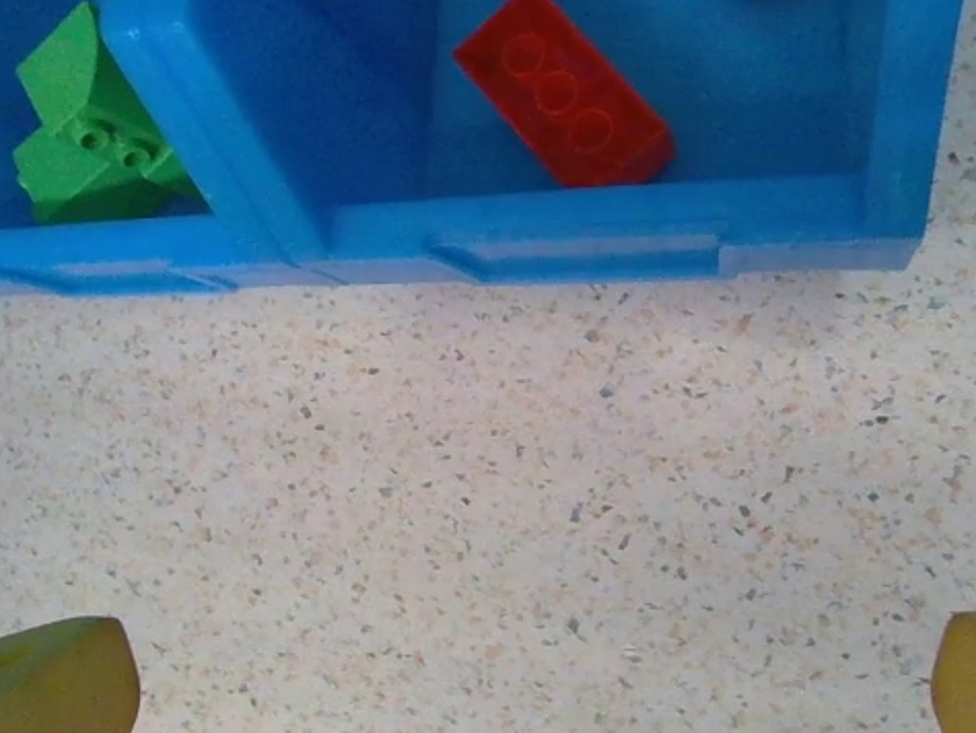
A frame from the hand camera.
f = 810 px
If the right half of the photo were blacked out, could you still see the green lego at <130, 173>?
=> Yes
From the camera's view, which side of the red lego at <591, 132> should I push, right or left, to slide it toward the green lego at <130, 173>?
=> Right
